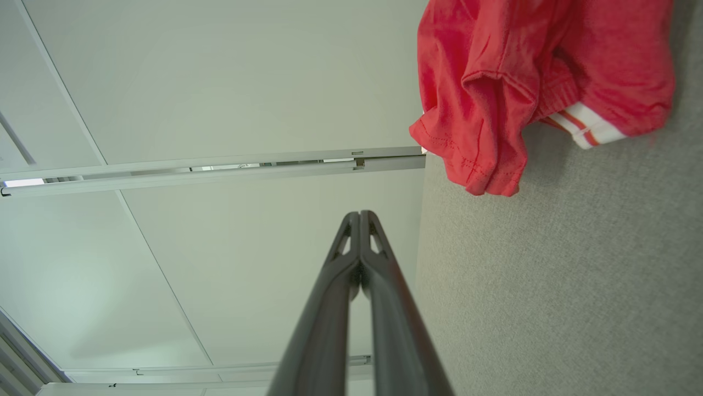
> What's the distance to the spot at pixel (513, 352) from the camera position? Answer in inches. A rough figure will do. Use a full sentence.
From the viewpoint of this photo, the spot at pixel (513, 352) is 10 in away.
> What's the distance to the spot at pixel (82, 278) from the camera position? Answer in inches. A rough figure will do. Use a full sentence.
From the viewpoint of this photo, the spot at pixel (82, 278) is 36 in away.
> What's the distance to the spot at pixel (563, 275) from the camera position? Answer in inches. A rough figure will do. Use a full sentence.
From the viewpoint of this photo, the spot at pixel (563, 275) is 7 in away.
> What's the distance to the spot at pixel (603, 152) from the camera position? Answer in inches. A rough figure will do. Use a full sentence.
From the viewpoint of this photo, the spot at pixel (603, 152) is 6 in away.
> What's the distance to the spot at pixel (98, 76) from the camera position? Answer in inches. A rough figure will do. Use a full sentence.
From the viewpoint of this photo, the spot at pixel (98, 76) is 25 in away.
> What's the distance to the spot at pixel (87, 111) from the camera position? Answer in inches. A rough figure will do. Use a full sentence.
From the viewpoint of this photo, the spot at pixel (87, 111) is 26 in away.
